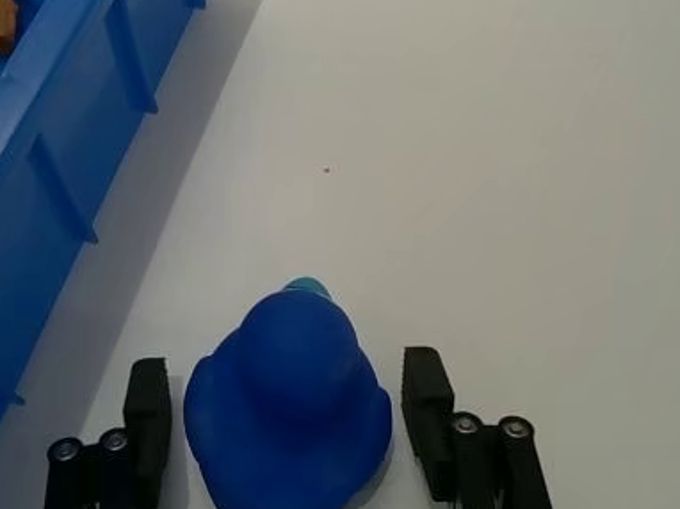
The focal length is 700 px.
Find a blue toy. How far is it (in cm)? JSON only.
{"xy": [289, 410], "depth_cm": 14.0}
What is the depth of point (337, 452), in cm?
15.0
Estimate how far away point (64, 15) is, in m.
0.151
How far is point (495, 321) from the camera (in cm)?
19.0
